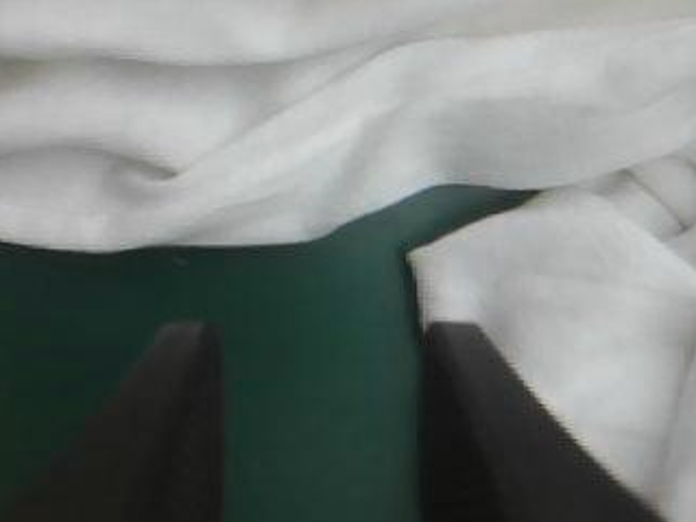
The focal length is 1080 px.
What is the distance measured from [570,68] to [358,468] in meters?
0.085

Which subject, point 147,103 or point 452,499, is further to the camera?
point 147,103

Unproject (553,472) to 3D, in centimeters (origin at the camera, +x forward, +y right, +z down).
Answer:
(8.9, 1.6, 1.6)

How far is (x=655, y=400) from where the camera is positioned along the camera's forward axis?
198mm

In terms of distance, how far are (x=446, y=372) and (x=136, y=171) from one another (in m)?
0.100

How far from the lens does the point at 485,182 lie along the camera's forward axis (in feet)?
0.656

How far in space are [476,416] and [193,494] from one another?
0.027 meters

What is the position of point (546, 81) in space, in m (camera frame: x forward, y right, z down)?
(0.189, 0.035, -0.032)

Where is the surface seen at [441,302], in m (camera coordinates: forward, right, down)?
(0.202, 0.017, 0.007)

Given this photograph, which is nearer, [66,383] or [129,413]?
[129,413]

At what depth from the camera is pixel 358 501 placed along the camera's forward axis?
0.213 metres

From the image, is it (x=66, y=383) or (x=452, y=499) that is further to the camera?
(x=66, y=383)

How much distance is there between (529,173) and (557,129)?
1.0cm

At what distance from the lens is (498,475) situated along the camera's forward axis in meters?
0.088

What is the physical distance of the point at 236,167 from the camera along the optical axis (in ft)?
0.608

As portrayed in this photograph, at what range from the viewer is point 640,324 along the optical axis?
0.199 metres

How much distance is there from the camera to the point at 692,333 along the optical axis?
200 millimetres

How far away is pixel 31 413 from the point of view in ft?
0.666

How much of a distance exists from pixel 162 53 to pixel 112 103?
1.5cm

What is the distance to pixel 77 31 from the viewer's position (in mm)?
163

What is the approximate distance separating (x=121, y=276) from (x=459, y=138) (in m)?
0.068
